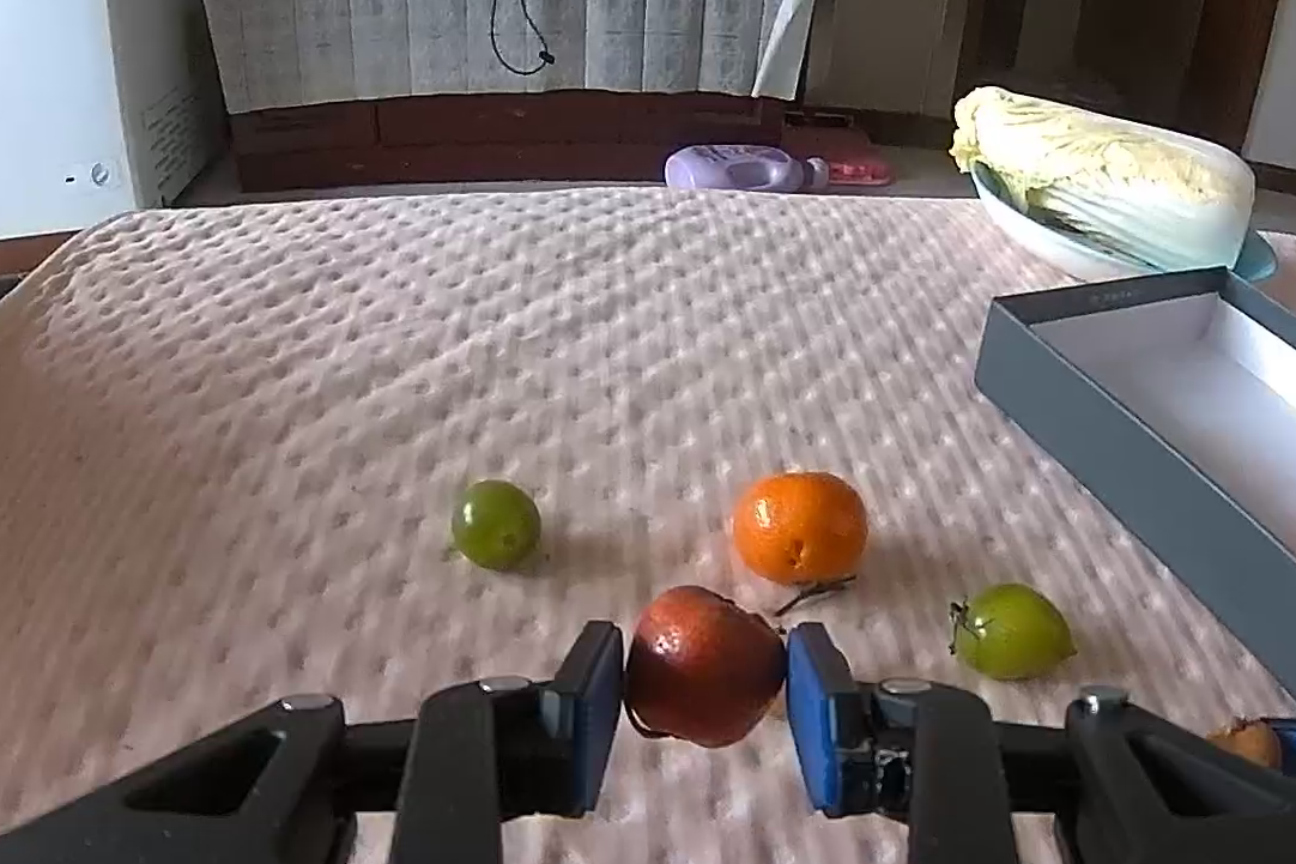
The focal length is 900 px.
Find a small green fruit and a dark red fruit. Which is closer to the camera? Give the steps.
Small green fruit: at (496, 524), depth ≈ 26.2 cm
Dark red fruit: at (706, 668), depth ≈ 15.4 cm
Depths: 15.4 < 26.2
Closer: dark red fruit
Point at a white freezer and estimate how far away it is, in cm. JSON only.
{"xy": [2, 20], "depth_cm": 114.6}
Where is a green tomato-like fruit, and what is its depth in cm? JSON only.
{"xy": [1015, 632], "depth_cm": 23.7}
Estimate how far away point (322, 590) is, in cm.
25.9
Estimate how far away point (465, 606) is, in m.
0.258
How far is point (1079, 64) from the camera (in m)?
3.278
